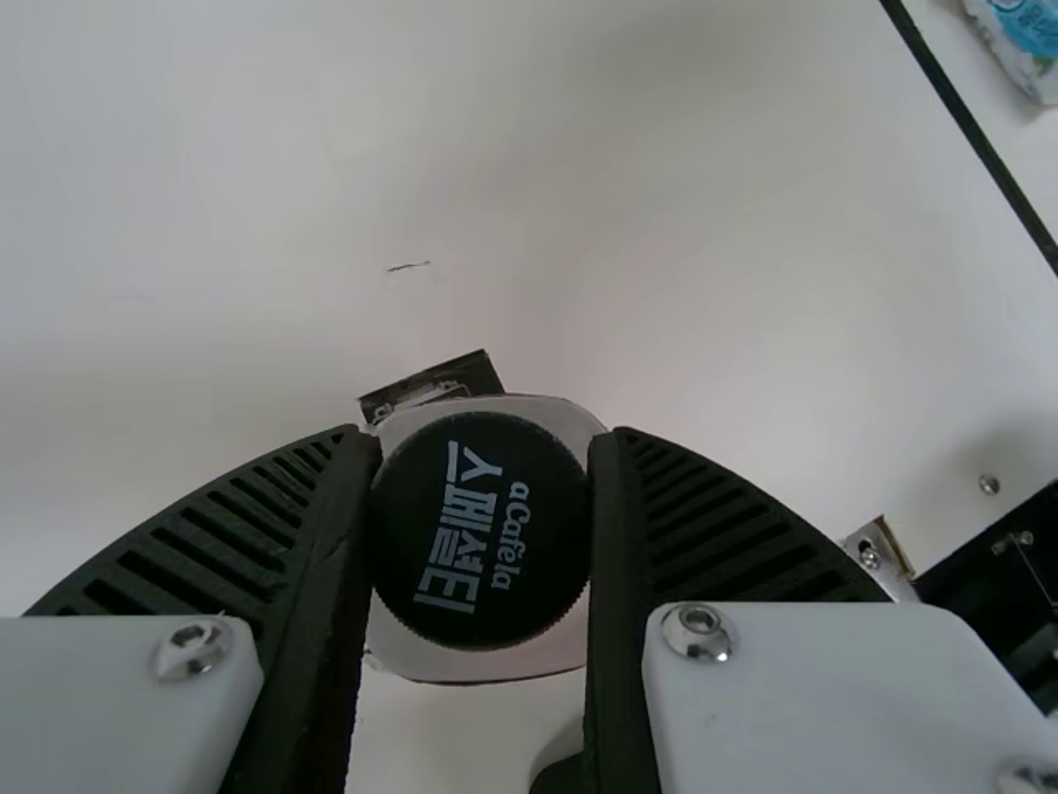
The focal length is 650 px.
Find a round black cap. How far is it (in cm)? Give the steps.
Location: (480, 500)
Opposite edges: (480, 412), (480, 649)
Apparent span = 649 − 412 = 237 px
True span ≈ 3.8 cm
Depth = focal length × true span ÷ apparent span = 650 × 3.8 ÷ 237 = 10.4 cm
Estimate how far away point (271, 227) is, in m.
0.333
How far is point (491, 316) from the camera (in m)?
0.346
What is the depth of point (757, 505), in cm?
9.7
